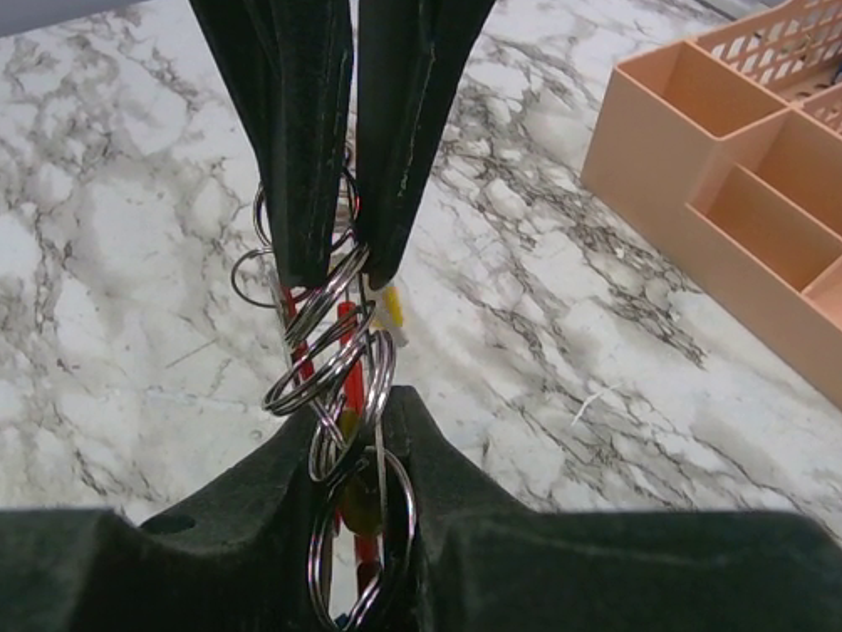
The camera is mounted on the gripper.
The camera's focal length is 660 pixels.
Q: Looking at the gripper, is the peach file organiser at pixel (727, 153) off to its left or its right?
[A] right
[B] left
A: A
Q: Estimate depth: the peach file organiser at pixel (727, 153).
[A] 9.3 inches
[B] 6.1 inches
[C] 14.3 inches
A: C
